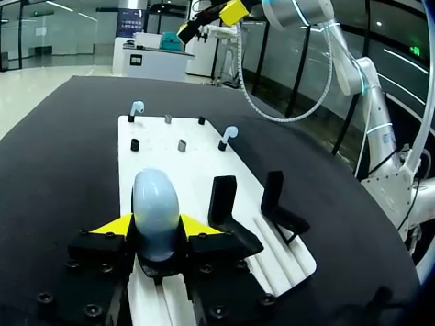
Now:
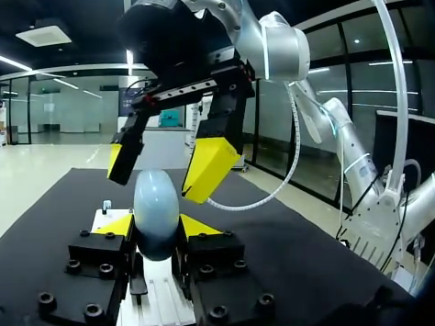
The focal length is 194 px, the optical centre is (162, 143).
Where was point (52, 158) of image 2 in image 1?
[44, 81]
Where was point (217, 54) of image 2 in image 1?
moved
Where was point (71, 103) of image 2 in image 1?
[64, 25]
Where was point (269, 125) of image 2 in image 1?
[273, 67]
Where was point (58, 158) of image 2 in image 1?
[50, 80]
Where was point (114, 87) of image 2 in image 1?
[113, 9]
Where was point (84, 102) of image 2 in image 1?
[79, 24]
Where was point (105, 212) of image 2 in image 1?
[130, 120]
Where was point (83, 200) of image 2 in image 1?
[93, 108]
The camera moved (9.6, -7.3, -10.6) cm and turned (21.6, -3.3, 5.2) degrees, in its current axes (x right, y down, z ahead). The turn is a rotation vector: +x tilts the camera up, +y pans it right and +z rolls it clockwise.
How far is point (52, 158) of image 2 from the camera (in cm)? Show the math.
Same point in image 1: (44, 81)
Lens distortion: too large to triangulate
Depth ≈ 331.8 cm
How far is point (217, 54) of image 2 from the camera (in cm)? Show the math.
Same point in image 1: it moved, so can't triangulate
Depth ≈ 13.6 cm
